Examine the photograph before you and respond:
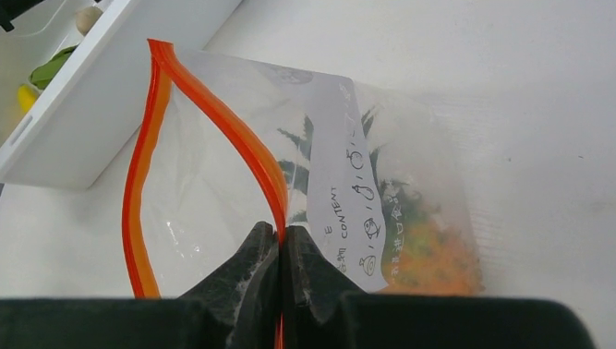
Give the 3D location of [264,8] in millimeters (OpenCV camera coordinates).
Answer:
(-55, -206, 497)

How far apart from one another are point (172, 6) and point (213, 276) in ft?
1.346

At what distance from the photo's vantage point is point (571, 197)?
0.330 metres

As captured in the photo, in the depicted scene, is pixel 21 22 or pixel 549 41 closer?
pixel 549 41

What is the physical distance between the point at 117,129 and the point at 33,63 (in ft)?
0.901

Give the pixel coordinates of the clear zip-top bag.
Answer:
[402,163]

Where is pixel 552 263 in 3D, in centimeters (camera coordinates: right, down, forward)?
(19.4, 7.1, 32.3)

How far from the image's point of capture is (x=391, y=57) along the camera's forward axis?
0.419 meters

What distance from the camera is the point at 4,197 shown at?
605mm

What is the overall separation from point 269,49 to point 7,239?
49.2 centimetres

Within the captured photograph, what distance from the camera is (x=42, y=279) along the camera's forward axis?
0.530 m

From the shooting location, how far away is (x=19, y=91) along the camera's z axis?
0.608 metres

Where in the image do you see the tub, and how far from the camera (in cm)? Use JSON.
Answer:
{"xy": [111, 103], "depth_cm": 45.2}

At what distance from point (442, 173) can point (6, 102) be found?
64.0 cm

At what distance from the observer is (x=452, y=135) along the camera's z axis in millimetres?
377

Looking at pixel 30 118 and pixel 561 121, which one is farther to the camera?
pixel 30 118

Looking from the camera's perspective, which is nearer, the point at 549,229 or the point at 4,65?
the point at 549,229

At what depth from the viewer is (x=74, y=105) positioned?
412 mm

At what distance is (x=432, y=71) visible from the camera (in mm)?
399
